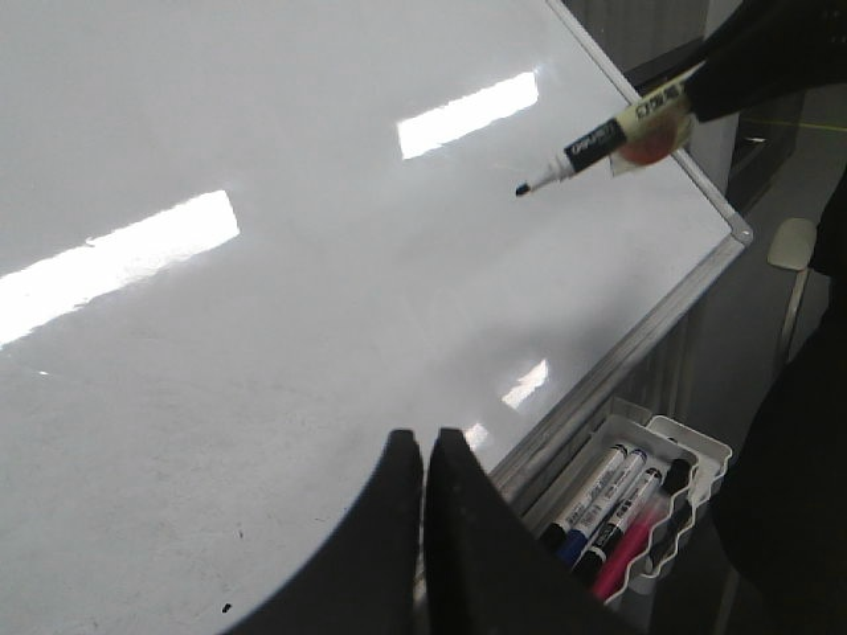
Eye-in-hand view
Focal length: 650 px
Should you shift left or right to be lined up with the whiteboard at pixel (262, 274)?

Easy: left.

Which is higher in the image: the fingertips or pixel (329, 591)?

In the image, the fingertips appear higher than pixel (329, 591).

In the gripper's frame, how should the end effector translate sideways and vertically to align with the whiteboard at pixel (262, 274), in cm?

You'd move 8.0 cm left and 3.9 cm down.

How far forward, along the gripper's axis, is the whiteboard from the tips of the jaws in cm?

About 22.5 cm.

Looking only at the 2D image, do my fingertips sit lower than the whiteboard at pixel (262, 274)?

Yes.

